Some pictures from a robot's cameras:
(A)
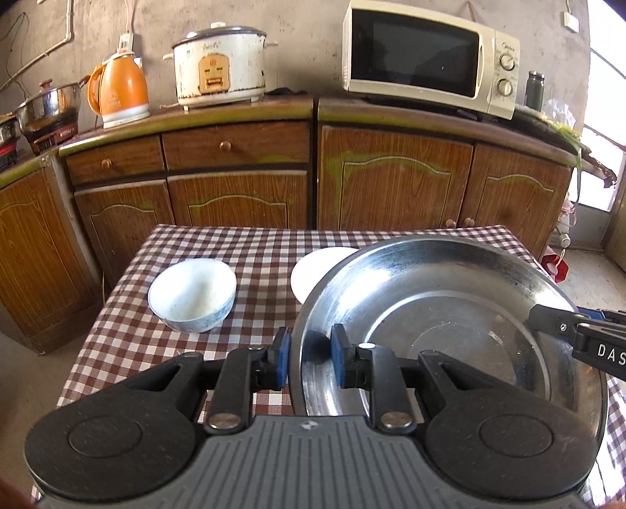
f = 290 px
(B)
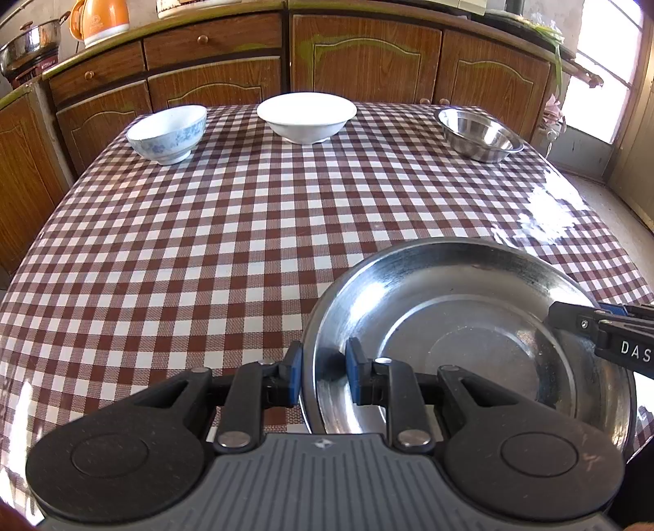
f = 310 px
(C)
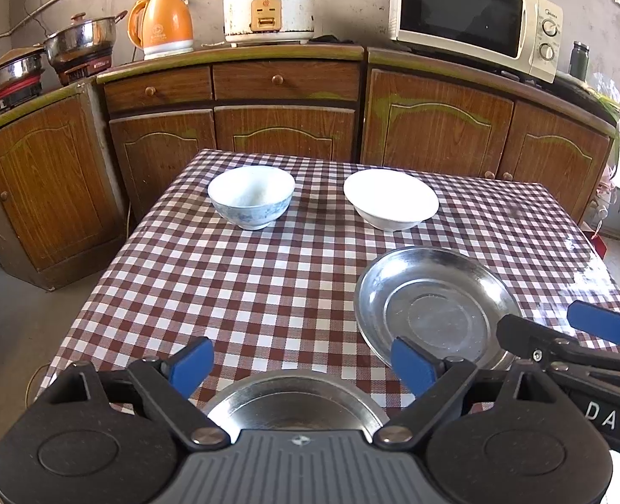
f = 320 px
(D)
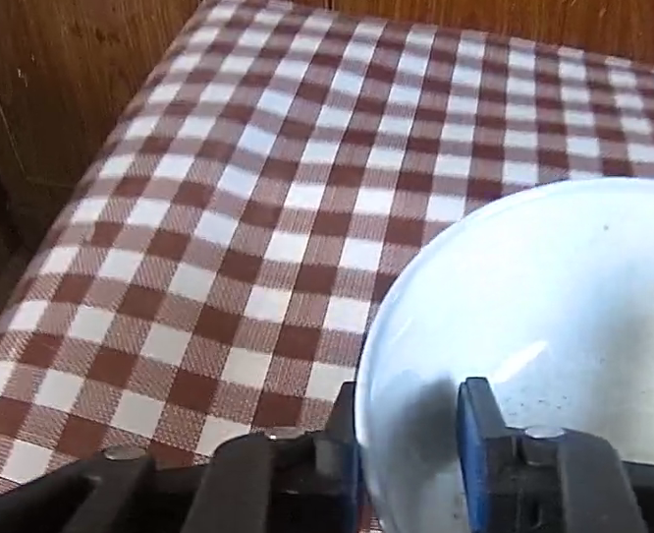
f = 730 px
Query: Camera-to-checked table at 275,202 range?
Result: 32 cm.
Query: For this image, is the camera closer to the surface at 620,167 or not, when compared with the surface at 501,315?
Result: Nope.
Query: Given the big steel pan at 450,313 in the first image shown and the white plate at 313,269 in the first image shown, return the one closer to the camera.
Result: The big steel pan.
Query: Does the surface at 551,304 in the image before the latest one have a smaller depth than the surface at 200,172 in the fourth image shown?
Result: Nope.
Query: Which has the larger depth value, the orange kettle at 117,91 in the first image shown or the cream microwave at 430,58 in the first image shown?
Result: The orange kettle.
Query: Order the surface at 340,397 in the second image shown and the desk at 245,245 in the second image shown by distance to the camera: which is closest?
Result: The surface at 340,397 in the second image shown.
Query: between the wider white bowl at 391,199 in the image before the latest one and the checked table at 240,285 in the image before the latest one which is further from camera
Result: The wider white bowl.
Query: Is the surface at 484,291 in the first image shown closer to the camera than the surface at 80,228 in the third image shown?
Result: Yep.
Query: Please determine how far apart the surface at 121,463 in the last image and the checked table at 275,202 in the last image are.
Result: 23 cm.
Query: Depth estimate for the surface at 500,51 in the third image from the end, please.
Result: 55 cm.
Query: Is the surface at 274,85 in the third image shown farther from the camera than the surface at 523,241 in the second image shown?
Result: Yep.
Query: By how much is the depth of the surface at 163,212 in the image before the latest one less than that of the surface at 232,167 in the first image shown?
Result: 17 cm.
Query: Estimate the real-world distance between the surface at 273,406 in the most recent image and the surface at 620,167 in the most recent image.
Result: 20 cm.
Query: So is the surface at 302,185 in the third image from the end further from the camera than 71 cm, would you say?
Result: Nope.
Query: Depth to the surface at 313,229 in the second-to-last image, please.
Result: 49 cm.
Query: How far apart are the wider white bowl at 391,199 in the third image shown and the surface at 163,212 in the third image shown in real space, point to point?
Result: 39 cm.
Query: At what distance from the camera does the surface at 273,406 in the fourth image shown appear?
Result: 25 cm.
